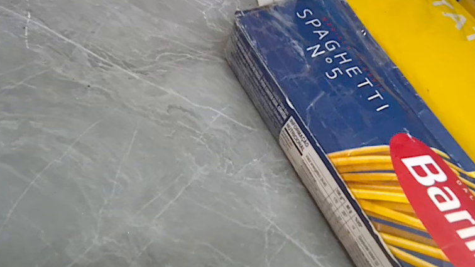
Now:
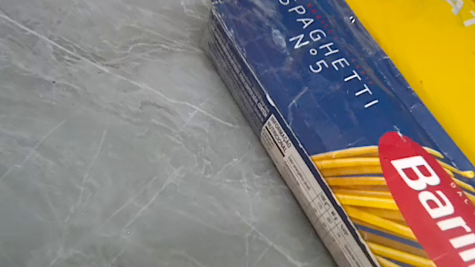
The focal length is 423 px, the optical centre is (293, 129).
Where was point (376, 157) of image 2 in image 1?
[387, 155]
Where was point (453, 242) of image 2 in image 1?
[460, 233]
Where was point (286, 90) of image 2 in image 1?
[305, 94]
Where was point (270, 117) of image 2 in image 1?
[289, 119]
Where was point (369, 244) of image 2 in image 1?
[381, 234]
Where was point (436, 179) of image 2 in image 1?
[443, 177]
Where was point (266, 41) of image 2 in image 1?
[285, 50]
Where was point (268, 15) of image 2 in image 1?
[287, 27]
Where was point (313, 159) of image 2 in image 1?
[330, 157]
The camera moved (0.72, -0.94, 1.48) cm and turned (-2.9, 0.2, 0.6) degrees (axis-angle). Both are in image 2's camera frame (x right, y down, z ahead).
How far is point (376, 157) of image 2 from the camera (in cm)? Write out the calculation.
In image 1: (387, 155)
Lens distortion: small
Without the rotation = (387, 155) rotated by (2.9, -0.2, -0.6) degrees = (385, 133)
Shift in y = 133 - 157 = -24 px
Pixels from centre = 133 - 129 = 4 px
Depth = (focal length * move down - pixels from centre * move ahead) / shift = (423 * (-0.94) - 4 * 1.48) / (-24) = (-397.62 - 5.92) / (-24) = -403.54 / (-24) = 16.8 cm
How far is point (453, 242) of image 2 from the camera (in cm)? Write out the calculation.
In image 1: (460, 233)
Lens distortion: small, but non-square pixels can throw off triangulation
Estimated depth: about 16.0 cm
